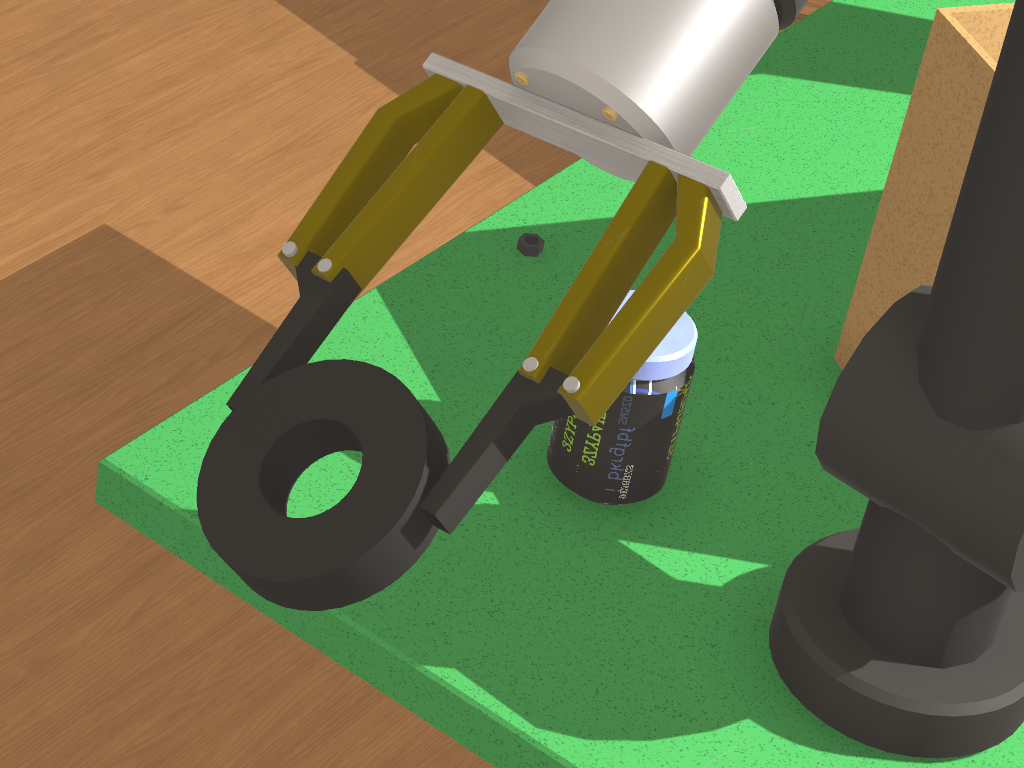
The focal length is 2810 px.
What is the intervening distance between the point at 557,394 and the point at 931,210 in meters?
0.665

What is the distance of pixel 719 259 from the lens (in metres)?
1.573

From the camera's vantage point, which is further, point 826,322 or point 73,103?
point 73,103

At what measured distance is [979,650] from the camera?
4.216 feet

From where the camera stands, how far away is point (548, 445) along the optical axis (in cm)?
139.9

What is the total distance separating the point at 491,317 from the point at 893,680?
1.106 ft

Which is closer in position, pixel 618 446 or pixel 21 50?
pixel 618 446

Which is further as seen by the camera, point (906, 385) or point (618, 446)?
point (618, 446)

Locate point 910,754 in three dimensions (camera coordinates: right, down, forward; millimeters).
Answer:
(181, 168, 1276)

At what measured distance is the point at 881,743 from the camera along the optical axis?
127.5 cm

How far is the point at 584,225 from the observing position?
1578 mm

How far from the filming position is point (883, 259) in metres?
1.457

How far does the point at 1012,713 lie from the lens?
1.282 meters

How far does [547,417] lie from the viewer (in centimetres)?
78.9

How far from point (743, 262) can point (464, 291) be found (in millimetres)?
170

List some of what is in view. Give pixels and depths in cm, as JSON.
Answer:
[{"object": "nut", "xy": [530, 244], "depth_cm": 154.2}]

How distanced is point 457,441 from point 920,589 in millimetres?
268

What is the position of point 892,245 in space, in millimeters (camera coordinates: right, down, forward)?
(196, -71, 1447)
